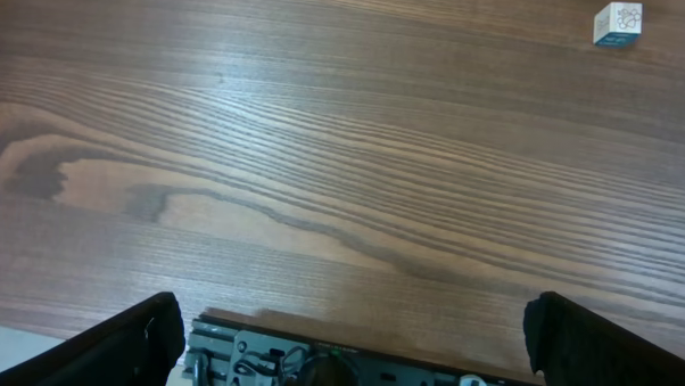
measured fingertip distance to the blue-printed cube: 41.1 centimeters
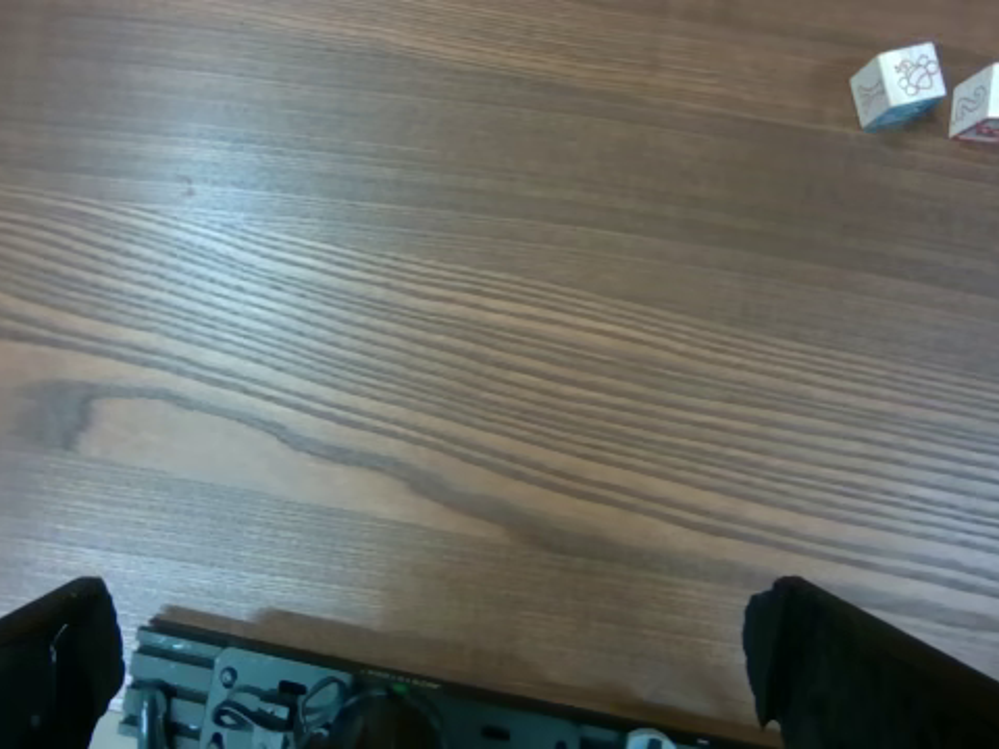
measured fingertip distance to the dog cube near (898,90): 40.6 centimeters
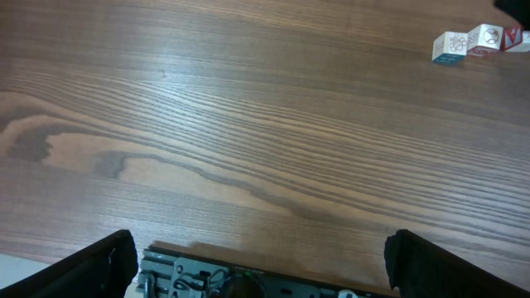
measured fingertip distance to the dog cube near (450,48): 39.9 centimeters
